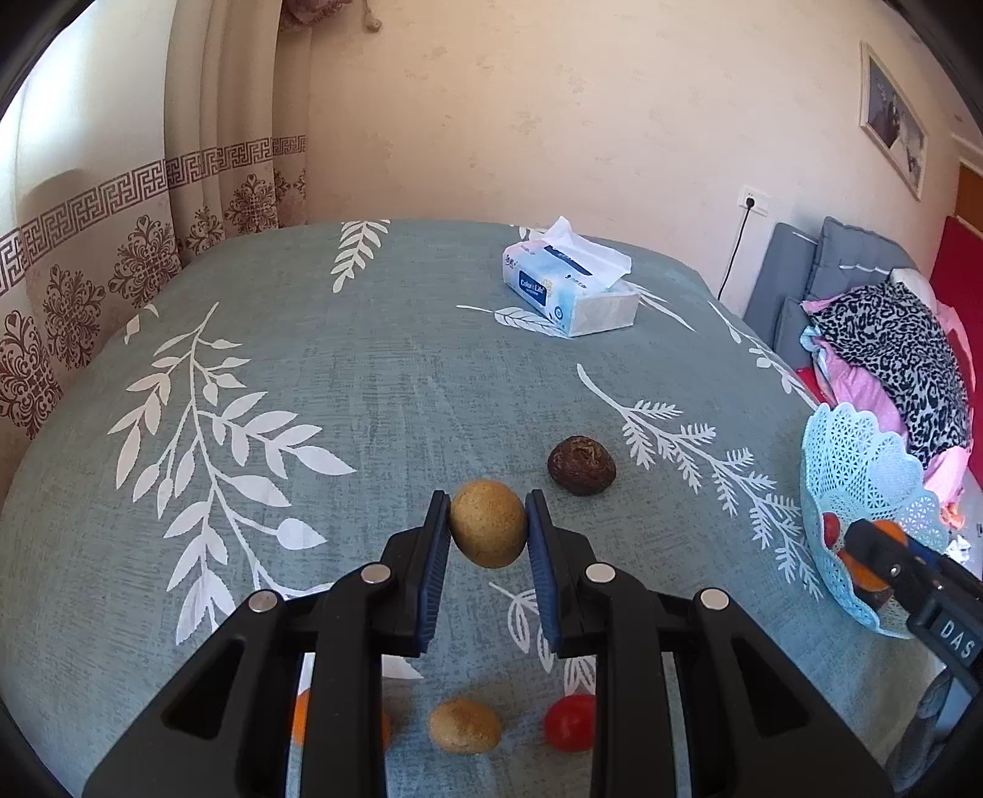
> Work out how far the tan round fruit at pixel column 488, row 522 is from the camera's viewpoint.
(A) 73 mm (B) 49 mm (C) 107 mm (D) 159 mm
(C)
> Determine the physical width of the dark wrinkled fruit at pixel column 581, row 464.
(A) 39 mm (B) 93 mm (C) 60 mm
(A)
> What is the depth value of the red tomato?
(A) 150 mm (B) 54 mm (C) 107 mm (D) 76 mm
(C)
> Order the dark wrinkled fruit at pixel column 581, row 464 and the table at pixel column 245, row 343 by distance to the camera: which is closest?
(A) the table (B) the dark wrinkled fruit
(B)
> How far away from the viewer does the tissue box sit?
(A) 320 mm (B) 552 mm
(A)
